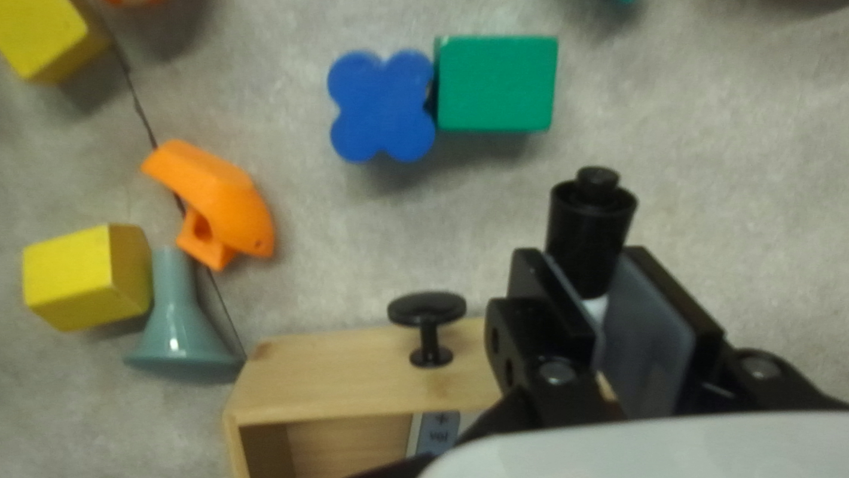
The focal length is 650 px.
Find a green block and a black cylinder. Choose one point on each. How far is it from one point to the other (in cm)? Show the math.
Green block: at (494, 68), depth ≈ 22.4 cm
Black cylinder: at (593, 203), depth ≈ 14.7 cm
Difference across the image ≈ 5.7 cm
Depth difference = 22.4 - 14.7 = 7.7 cm
Distance = sqrt(difference across the image^2 + depth difference^2) = sqrt(5.7^2 + 7.7^2) = 9.6 cm
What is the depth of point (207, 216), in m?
0.260
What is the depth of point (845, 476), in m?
0.075
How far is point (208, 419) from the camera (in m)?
0.336
